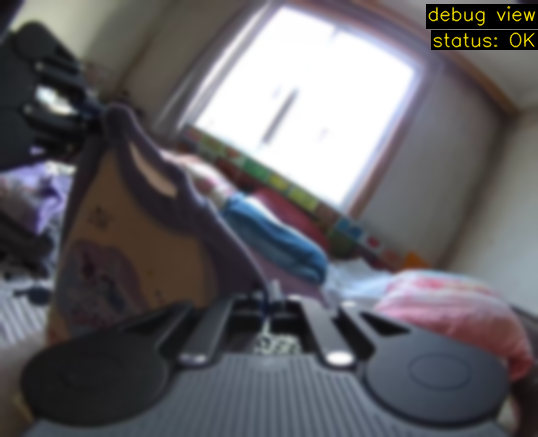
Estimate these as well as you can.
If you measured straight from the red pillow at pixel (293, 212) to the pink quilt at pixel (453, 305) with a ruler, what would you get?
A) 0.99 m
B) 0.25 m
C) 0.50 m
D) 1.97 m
A)
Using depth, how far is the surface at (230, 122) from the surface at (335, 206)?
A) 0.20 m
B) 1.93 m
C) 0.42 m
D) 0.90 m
D)
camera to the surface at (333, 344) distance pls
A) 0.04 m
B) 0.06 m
B)
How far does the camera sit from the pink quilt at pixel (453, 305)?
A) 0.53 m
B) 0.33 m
A)
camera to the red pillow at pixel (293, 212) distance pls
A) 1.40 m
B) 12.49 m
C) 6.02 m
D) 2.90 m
A)
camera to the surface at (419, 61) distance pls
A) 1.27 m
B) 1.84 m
A)
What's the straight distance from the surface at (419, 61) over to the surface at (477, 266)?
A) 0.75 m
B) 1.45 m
B)
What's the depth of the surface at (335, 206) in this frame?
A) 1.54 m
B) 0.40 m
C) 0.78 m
A)
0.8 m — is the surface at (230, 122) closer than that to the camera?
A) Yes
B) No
B)
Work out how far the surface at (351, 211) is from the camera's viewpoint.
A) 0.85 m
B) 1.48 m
B)
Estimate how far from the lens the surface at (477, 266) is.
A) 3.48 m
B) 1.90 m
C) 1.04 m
C)
